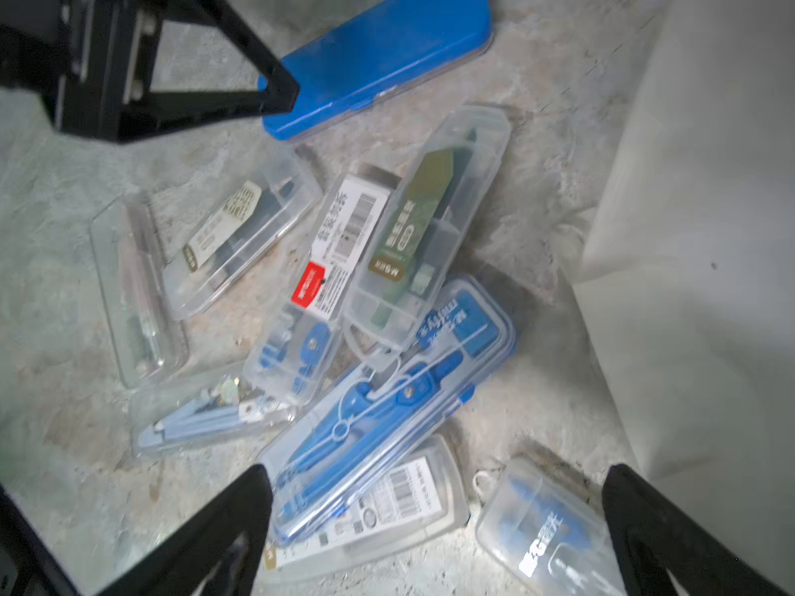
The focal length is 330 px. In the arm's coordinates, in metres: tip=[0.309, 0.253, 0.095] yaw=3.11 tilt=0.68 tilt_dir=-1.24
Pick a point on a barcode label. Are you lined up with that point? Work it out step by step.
Barcode label: pixel (354, 227)
Spot straight below the gripper: (477, 423)
Error right in the picture ≈ -0.066 m
Error up in the picture ≈ 0.101 m
Picture right, in the arm's axes = (cos(yaw), sin(yaw)) = (cos(3.11), sin(3.11)) = (-1.000, 0.032)
Picture up, in the arm's axes = (-sin(yaw), cos(yaw)) = (-0.032, -1.000)
Move = error right · picture right + error up · picture up = -0.066 · (-1.000, 0.032) + 0.101 · (-0.032, -1.000) = (0.063, -0.103) m
Target = tip + move = (0.309, 0.253) + (0.063, -0.103) = (0.372, 0.150) m
Length of the move = √(0.063² + (-0.103)²) = 0.121 m
Lined up (within 0.02 m)? 0.121 ≥ 0.02, so no
